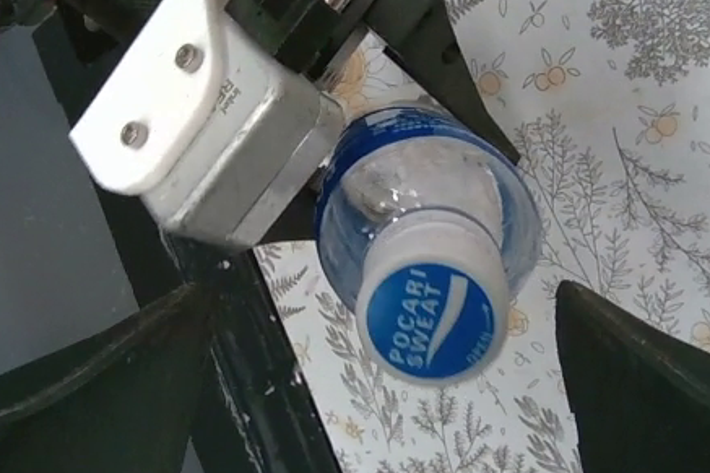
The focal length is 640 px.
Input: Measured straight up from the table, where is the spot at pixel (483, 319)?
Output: 23.7 cm
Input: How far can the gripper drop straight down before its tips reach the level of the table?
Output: 21.8 cm
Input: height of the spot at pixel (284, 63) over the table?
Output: 23.9 cm
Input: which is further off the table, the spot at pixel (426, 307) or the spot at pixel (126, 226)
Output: the spot at pixel (426, 307)
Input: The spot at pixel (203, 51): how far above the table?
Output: 24.8 cm
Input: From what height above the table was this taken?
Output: 34.8 cm
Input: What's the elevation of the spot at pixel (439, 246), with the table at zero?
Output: 23.8 cm
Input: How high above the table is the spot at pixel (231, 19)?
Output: 24.0 cm
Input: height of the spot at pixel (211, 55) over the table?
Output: 24.8 cm
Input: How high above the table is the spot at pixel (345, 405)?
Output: 0.0 cm
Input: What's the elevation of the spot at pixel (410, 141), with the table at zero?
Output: 19.9 cm
